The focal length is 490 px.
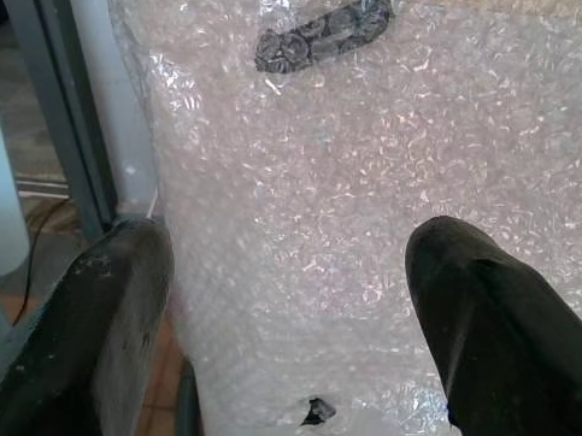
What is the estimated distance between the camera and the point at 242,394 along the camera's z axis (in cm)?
33.0

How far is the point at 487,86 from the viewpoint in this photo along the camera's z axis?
19.5 centimetres

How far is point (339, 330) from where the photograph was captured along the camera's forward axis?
276 millimetres

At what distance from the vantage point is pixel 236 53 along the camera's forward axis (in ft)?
0.662

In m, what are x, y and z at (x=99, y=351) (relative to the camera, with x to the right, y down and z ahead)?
(-0.024, 0.017, 0.060)

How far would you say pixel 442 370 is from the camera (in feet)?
0.294

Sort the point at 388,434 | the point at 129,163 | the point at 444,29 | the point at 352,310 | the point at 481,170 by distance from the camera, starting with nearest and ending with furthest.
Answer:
1. the point at 444,29
2. the point at 481,170
3. the point at 352,310
4. the point at 388,434
5. the point at 129,163

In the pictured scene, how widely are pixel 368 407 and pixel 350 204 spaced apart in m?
0.146

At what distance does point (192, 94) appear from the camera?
0.218 metres

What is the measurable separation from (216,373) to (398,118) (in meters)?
0.223

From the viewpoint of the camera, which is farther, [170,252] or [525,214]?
[525,214]

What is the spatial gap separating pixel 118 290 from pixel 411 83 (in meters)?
0.161

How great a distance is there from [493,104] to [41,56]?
773mm

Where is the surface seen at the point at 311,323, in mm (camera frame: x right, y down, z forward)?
(11, 59, 277)

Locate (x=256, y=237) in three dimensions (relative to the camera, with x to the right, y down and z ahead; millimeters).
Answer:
(-19, 10, 253)

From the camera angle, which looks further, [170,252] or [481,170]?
[481,170]

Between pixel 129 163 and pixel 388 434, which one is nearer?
pixel 388 434

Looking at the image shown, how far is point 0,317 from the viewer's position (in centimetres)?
47.9

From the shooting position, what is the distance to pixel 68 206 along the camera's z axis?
108.0cm

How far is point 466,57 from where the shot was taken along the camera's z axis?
190 millimetres

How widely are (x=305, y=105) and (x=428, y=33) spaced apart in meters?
0.055

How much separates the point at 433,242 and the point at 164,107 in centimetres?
17.3

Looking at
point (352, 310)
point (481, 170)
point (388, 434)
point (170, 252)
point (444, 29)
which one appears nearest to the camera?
point (170, 252)
